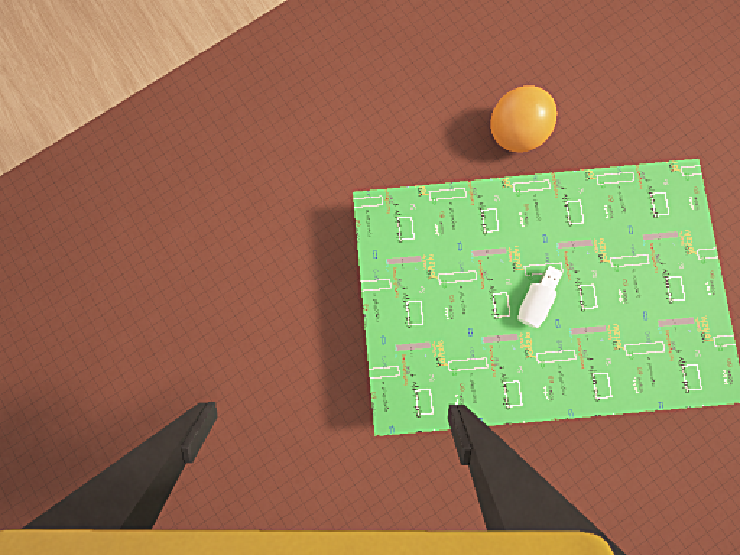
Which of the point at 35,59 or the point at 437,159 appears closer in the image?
the point at 437,159

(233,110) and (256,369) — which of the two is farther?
(233,110)

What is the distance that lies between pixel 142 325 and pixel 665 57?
16.25 inches

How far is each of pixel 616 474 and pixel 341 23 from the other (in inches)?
14.21

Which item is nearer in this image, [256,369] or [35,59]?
[256,369]

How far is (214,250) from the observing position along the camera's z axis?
0.258 m

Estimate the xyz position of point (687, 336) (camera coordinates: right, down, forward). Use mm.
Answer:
(184, 34, 216)

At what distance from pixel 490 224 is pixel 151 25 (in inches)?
62.93

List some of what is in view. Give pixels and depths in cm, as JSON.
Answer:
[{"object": "book", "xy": [600, 323], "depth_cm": 21.8}, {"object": "ball", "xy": [523, 119], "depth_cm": 22.6}, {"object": "plug", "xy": [539, 298], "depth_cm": 20.7}]

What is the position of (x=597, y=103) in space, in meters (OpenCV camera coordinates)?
(0.161, -0.123, 0.265)

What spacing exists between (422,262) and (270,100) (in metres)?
0.164

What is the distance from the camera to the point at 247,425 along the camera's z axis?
24.5cm

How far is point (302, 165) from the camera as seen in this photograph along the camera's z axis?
0.264 m

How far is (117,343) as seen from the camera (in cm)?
25.3

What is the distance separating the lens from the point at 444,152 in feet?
0.862

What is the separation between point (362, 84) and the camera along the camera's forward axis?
27.0 cm

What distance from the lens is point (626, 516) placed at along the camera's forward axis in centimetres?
23.5

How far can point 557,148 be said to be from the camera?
0.858 ft
